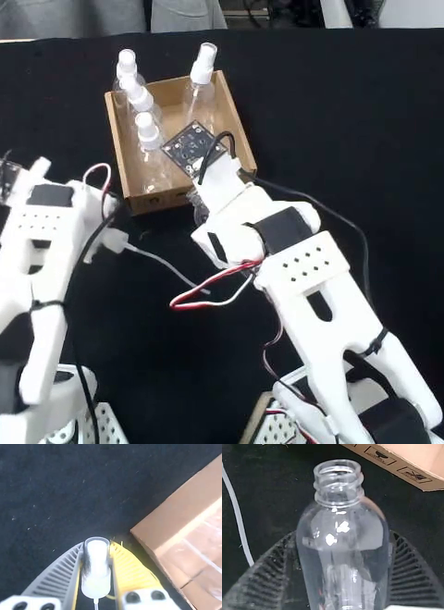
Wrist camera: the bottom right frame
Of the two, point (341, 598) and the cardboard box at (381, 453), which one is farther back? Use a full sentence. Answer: Given point (341, 598) and the cardboard box at (381, 453), the farther one from the lens is the cardboard box at (381, 453).
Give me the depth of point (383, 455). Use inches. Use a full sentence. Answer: In this image, the depth of point (383, 455) is roughly 7.1 inches.
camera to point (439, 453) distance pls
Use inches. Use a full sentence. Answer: In camera coordinates, point (439, 453) has a depth of 8.6 inches.
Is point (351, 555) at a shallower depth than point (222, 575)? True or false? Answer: true
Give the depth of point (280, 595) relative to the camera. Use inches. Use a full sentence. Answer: The scene depth at point (280, 595) is 3.7 inches.
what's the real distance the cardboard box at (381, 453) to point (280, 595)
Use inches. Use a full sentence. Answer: In the real scene, the cardboard box at (381, 453) and point (280, 595) are separated by 5.1 inches, point to point.
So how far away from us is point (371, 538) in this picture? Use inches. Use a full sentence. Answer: From the lens, point (371, 538) is about 4.4 inches away.
